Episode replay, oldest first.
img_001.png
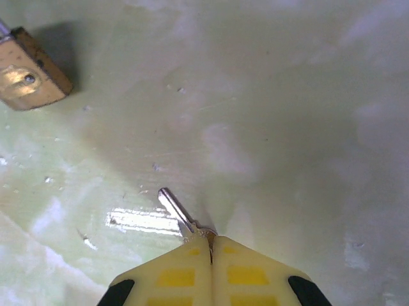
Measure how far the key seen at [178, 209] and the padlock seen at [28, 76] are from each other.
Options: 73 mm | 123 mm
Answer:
73 mm
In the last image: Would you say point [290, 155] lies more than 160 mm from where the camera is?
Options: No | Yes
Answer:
No
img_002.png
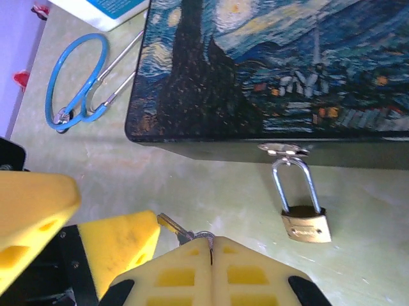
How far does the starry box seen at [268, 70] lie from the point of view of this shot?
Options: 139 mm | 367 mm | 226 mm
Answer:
139 mm
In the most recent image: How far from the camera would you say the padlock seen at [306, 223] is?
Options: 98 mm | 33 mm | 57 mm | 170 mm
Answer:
170 mm
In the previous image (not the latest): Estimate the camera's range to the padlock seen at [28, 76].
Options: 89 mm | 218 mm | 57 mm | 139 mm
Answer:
89 mm
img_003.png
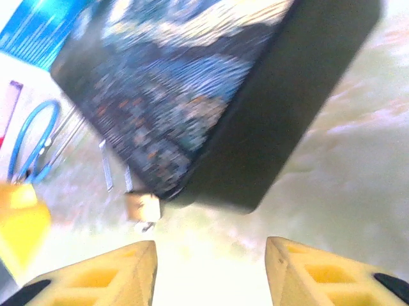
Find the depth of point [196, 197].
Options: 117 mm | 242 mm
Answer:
117 mm
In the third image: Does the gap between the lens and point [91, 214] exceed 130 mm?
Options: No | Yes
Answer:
Yes
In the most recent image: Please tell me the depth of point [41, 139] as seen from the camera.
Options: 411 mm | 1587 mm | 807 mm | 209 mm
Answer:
411 mm
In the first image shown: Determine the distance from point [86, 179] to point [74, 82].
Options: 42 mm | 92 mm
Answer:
42 mm
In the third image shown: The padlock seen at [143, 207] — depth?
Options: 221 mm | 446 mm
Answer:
221 mm
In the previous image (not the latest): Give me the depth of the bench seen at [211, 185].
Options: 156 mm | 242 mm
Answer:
242 mm
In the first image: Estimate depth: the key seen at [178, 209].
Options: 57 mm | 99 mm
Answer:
99 mm
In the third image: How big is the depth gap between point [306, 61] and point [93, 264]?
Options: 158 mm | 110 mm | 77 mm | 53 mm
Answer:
53 mm
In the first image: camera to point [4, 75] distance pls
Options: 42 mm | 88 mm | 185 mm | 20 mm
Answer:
88 mm
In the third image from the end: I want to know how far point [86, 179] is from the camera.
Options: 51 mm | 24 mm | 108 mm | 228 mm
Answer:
108 mm
